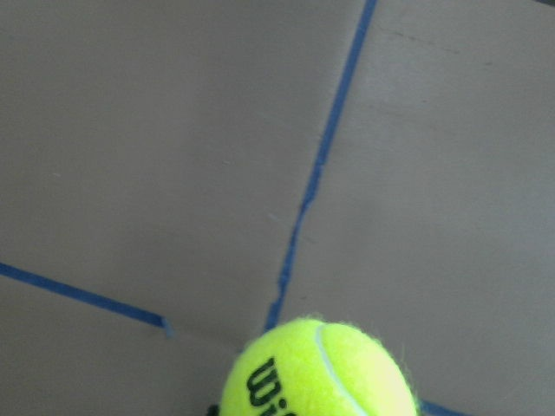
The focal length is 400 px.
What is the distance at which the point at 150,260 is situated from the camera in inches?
14.04

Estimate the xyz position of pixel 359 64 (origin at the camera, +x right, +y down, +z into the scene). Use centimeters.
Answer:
(7.7, -13.6, 38.2)

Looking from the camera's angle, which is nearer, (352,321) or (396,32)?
(352,321)

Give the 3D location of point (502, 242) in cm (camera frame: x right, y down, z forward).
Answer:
(20.3, 3.2, 36.3)

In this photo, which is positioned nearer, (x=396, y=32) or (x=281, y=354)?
(x=281, y=354)

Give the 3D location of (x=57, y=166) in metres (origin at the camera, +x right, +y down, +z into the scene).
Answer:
(-0.201, -0.036, 0.365)

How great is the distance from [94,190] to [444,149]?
324 mm

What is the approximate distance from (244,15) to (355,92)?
0.428 ft

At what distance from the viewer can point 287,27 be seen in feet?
1.265

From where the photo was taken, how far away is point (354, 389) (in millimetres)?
125

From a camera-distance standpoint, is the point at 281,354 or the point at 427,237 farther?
the point at 427,237

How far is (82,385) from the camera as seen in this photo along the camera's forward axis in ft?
1.125

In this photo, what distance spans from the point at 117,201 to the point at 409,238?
10.48 inches

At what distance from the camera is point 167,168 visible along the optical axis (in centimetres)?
36.7

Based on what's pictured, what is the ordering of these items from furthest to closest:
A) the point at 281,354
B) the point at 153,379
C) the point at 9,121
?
the point at 9,121
the point at 153,379
the point at 281,354

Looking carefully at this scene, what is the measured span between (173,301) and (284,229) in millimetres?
116

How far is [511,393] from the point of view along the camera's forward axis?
1.139 ft

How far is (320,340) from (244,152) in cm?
25.1

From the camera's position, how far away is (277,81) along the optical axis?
0.379 m

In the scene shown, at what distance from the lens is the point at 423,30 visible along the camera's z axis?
15.27 inches

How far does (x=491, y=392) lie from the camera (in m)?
0.347

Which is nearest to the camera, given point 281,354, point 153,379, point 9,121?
point 281,354

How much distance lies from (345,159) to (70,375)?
12.08 inches
